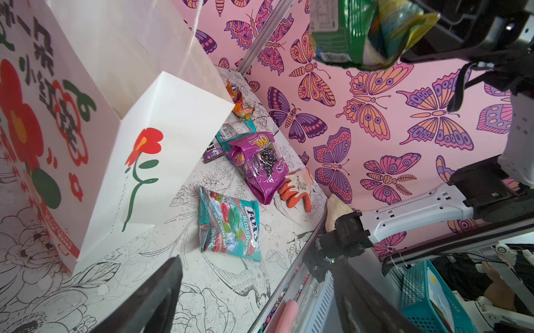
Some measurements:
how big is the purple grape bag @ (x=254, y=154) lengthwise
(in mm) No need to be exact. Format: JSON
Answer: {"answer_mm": 158}
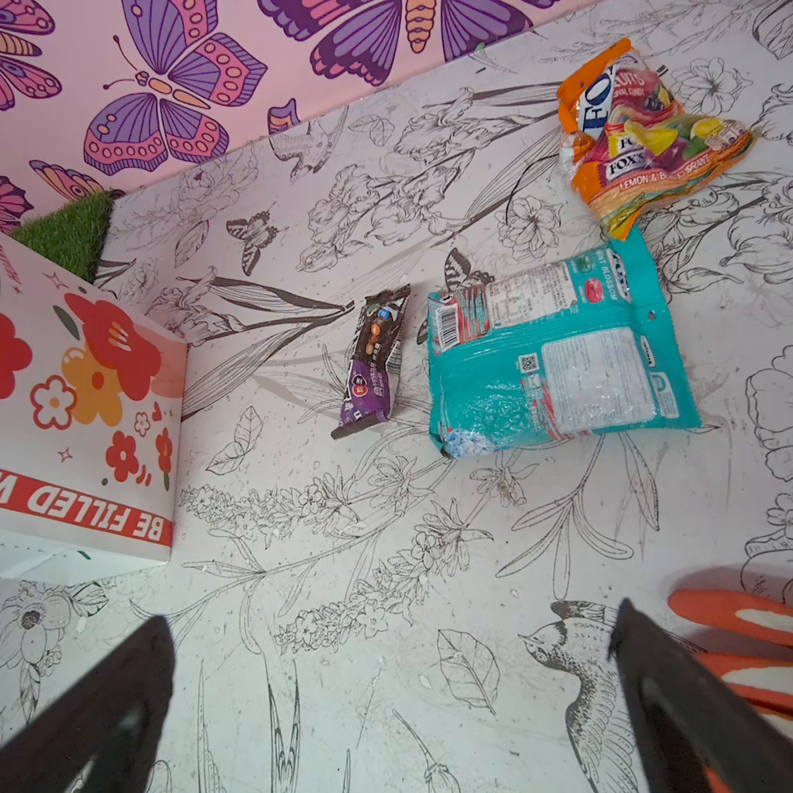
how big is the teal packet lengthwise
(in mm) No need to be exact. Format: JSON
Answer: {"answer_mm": 167}
